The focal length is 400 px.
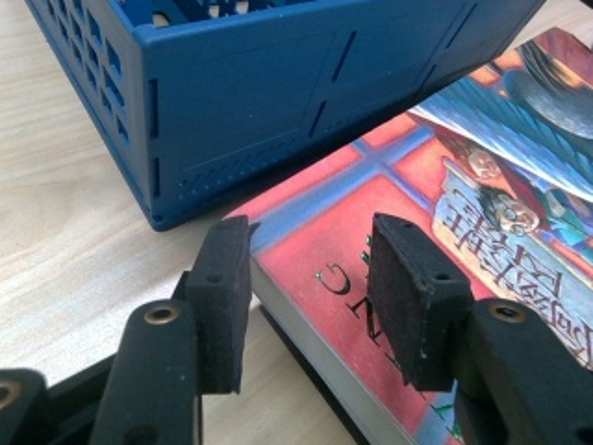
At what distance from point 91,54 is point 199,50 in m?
0.070

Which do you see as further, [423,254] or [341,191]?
[341,191]

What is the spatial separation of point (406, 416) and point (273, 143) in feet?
0.434

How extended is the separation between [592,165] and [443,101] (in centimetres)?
6.8

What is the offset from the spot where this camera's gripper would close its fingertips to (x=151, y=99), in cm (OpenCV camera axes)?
(-4.8, -4.6, 0.8)

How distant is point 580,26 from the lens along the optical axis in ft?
1.411

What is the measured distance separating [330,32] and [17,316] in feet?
0.519

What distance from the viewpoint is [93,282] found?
16.0cm

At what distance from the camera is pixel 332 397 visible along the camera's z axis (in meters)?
0.164

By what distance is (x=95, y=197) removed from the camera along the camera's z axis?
18.0 cm

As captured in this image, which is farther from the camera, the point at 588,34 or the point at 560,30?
the point at 588,34

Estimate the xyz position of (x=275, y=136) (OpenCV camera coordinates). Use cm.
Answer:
(-1.0, -3.9, 18.3)

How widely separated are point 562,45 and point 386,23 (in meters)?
0.122

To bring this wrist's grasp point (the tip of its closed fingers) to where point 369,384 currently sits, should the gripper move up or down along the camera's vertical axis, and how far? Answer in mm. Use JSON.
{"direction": "down", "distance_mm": 27}

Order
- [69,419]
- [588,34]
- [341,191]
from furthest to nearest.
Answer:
[588,34], [341,191], [69,419]

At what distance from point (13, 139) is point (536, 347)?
21.7 centimetres

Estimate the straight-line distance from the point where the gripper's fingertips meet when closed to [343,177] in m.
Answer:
0.026

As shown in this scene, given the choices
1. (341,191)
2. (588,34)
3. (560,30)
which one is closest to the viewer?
(341,191)

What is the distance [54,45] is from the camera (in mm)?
209

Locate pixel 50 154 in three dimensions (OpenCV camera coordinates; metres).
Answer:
(-0.117, -0.032, 0.184)

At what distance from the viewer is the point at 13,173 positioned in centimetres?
17.4

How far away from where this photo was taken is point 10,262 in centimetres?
15.4

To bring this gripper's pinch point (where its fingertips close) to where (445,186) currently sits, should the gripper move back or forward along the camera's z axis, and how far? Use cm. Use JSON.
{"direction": "forward", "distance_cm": 2.2}

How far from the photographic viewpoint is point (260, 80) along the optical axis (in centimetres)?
14.6

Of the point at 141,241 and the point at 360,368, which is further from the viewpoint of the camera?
the point at 141,241

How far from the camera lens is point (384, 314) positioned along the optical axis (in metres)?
0.090

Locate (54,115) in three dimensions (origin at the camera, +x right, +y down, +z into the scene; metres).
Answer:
(-0.123, -0.054, 0.196)
